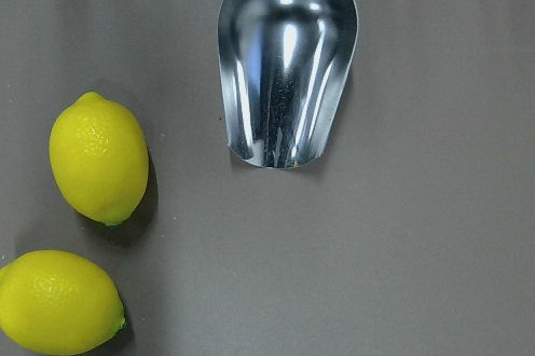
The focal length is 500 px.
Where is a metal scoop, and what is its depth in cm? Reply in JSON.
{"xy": [287, 65], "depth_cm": 35.6}
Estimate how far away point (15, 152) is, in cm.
39.0
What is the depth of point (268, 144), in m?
0.37
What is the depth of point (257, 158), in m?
0.38
